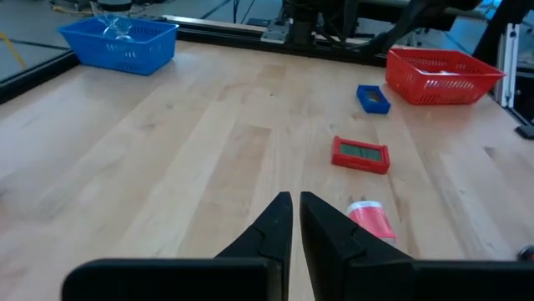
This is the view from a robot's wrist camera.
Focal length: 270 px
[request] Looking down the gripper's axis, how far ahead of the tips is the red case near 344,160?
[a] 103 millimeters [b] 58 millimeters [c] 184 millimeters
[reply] c
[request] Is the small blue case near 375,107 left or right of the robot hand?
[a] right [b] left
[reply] a
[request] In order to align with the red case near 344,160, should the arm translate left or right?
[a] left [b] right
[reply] b
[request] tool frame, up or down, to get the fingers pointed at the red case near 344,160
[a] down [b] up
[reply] a
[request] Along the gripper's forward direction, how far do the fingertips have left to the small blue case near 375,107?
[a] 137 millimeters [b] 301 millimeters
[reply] b
